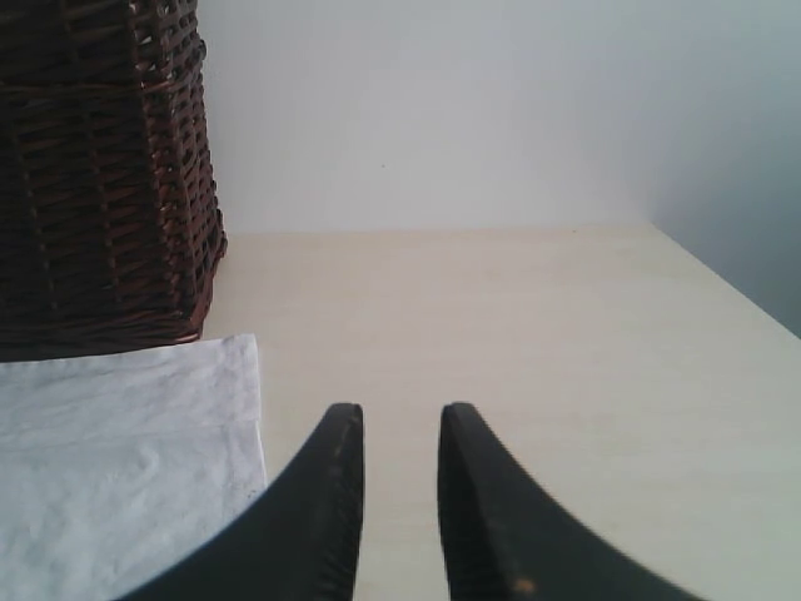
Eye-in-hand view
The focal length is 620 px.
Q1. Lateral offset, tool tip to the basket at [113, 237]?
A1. Left 0.193 m.

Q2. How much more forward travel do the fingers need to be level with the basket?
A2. Approx. 0.311 m.

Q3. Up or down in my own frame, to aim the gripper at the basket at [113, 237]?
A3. Down.

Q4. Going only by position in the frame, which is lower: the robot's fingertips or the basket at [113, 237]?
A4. The robot's fingertips.

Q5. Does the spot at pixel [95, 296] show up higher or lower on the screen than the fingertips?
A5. Higher.

